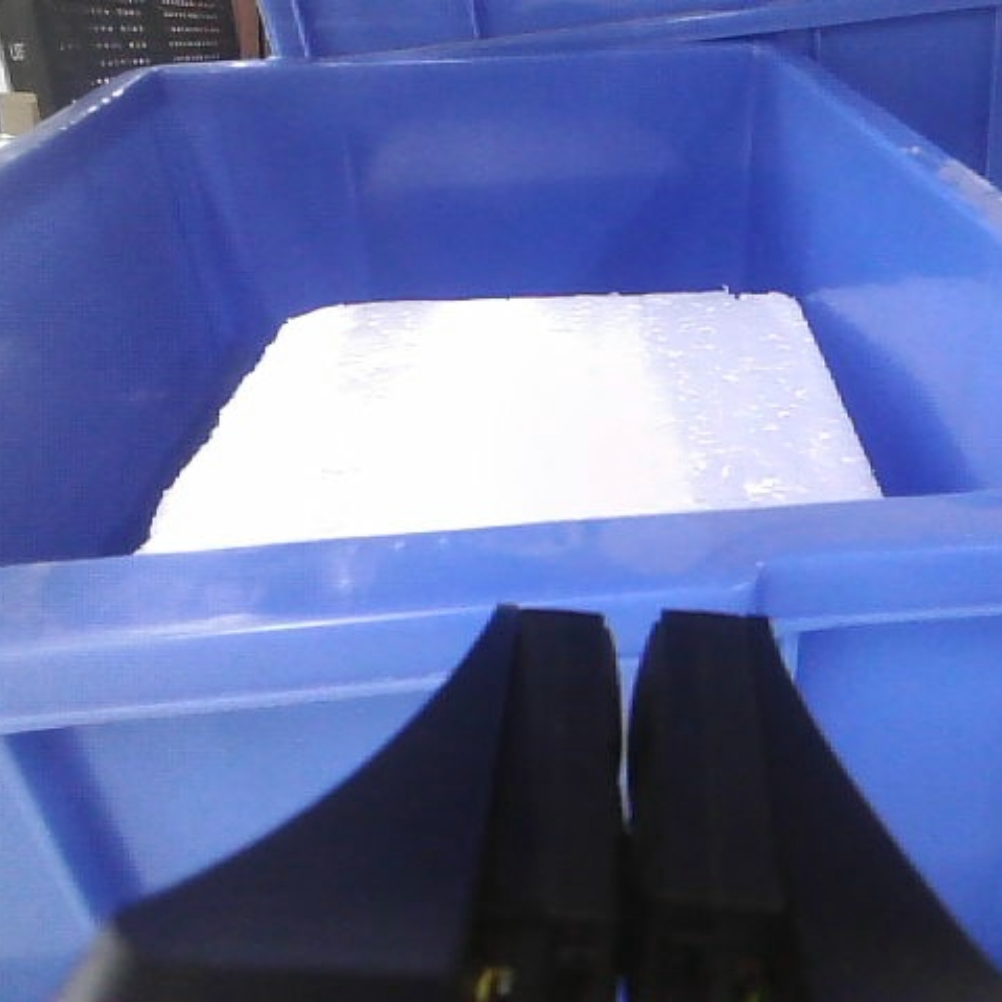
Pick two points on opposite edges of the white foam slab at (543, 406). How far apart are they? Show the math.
Actual size ~ 25.3 cm
Edges: (211, 432), (835, 384)
Apparent size = sqrt((835 - 211)**2 + (432 - 384)**2) = 626 px
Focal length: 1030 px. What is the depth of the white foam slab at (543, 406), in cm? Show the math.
Distance = focal length * actual size / apparent size = 1030 * 25.3 / 626 = 41.6 cm
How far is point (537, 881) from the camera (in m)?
0.075
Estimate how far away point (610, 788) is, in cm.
8.8
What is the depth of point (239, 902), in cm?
6.2
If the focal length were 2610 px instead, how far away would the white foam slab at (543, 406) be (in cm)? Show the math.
Distance = focal length * actual size / apparent size = 2610 * 25.3 / 626 = 105.5 cm
